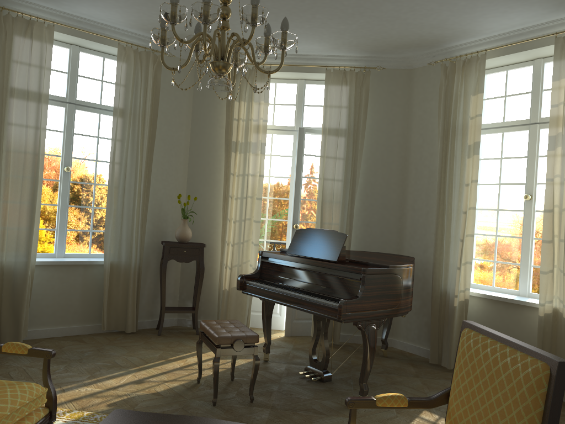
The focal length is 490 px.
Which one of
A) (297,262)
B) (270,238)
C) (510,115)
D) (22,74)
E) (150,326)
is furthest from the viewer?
(270,238)

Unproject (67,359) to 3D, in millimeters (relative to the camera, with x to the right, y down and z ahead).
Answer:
(-2094, 1435, 4756)

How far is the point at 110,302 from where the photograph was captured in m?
5.81

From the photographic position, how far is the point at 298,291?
4.44m

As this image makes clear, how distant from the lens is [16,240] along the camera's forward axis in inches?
200

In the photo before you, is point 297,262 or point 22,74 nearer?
point 297,262

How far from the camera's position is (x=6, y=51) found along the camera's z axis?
4981mm

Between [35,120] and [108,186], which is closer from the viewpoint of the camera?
[35,120]

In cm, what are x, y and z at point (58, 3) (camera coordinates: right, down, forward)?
(-235, -219, 513)

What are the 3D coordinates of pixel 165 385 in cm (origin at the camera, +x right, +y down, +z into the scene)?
(-101, 150, 424)

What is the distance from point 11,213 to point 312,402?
3.59 m

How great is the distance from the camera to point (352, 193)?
5997 mm

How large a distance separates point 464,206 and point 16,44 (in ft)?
16.2

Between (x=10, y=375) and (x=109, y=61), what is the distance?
3.79 meters

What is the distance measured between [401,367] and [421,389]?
67cm

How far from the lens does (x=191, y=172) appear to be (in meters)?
6.47

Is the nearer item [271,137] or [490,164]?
[490,164]

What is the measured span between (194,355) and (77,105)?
3283mm

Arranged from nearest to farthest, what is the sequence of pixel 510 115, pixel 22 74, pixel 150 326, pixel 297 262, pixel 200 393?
1. pixel 200 393
2. pixel 297 262
3. pixel 22 74
4. pixel 510 115
5. pixel 150 326

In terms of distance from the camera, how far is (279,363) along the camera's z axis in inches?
201

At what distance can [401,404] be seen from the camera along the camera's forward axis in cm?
232

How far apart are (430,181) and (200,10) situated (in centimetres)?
434

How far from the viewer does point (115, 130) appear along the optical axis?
18.6 feet
